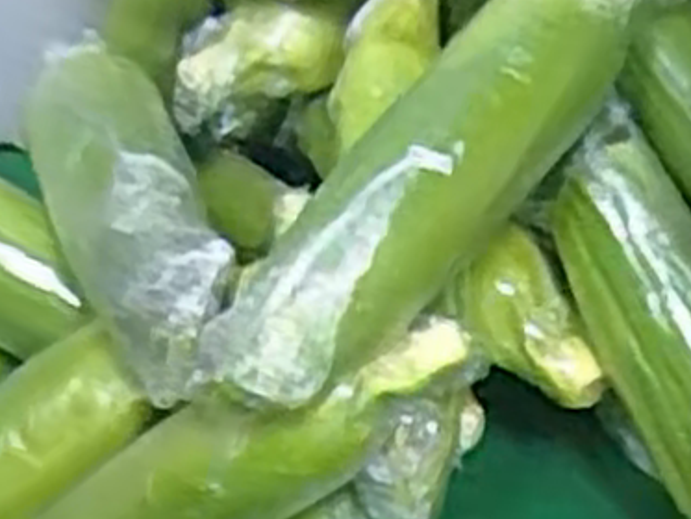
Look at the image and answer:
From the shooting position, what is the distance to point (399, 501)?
51.8 centimetres

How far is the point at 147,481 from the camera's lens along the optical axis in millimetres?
501

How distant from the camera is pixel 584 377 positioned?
55.5 cm

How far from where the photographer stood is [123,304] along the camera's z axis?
1.665 ft

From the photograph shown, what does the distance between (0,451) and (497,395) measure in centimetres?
20.8

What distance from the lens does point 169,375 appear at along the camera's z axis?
48.4 cm

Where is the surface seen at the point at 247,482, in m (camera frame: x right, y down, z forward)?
(-0.032, 0.074, 0.486)

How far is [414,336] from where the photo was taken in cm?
48.8

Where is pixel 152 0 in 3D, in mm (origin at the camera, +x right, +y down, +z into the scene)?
(-97, -131, 723)

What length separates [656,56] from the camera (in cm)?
54.1

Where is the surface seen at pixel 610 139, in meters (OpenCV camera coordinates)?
(0.103, -0.046, 0.546)

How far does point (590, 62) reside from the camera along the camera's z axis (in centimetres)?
52.8

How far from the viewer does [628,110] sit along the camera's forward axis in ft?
1.808

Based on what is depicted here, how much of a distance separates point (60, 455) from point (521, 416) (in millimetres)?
199
